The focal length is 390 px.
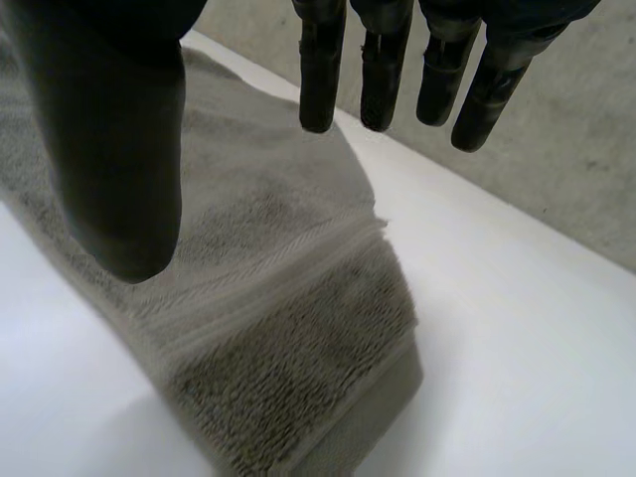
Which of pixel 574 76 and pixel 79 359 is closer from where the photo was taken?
pixel 79 359

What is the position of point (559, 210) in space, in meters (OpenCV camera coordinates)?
(0.379, -0.039, 0.600)

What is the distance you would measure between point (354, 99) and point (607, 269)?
500 mm

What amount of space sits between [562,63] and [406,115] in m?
0.242

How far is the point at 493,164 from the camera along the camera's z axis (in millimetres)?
638

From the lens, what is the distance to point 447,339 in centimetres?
33.0

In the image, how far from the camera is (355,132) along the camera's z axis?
25.87 inches

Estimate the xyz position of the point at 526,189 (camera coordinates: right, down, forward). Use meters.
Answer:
(0.337, -0.073, 0.620)

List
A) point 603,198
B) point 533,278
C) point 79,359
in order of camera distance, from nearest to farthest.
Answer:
point 79,359
point 533,278
point 603,198

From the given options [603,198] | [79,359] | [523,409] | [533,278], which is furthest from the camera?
[603,198]

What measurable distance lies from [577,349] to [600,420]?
70 millimetres

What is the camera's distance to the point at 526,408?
30.1cm

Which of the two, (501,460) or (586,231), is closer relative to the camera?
(501,460)

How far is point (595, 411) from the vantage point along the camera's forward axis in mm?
316

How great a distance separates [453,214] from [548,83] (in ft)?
0.875

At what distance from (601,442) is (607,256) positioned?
375 mm

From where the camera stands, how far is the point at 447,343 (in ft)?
1.072

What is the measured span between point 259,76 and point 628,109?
0.599m

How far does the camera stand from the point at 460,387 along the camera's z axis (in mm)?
298

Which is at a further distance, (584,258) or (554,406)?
(584,258)

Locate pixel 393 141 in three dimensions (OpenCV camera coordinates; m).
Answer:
(0.140, -0.168, 0.702)

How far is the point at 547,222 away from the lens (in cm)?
61.2

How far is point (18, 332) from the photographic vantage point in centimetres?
23.0
